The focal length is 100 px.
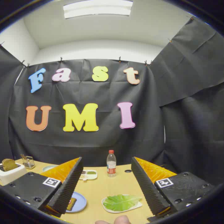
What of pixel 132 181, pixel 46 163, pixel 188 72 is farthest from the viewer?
pixel 46 163

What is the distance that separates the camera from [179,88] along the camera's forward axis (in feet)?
2.516

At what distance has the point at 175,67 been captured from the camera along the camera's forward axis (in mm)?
759

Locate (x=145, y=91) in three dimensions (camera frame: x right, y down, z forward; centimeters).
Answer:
(39.7, -27.6, 111.3)

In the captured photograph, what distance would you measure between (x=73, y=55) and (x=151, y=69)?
3.849ft

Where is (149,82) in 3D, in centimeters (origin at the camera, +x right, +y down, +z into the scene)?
(46.6, -43.3, 114.6)

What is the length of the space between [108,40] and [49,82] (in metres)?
1.438

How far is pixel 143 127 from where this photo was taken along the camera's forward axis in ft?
3.334

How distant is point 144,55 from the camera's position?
55.86 inches

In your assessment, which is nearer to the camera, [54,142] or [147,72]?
[54,142]

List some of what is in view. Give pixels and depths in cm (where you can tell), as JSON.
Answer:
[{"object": "clear bottle", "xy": [111, 163]}, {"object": "white toaster", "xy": [7, 173]}, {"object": "black cloth wall", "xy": [83, 146], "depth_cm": 87.1}, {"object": "long ceiling light", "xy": [98, 8]}, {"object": "small wire basket", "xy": [28, 162]}, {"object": "small white dish", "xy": [88, 174], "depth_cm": 54.2}]

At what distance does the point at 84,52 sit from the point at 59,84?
0.802m

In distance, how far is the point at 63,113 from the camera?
0.921 meters

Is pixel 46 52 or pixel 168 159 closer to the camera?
pixel 168 159

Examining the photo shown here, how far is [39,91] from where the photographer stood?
0.897 meters

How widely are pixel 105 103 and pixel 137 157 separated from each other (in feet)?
2.399

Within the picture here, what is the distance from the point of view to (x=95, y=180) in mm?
482

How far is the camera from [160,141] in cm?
96.3
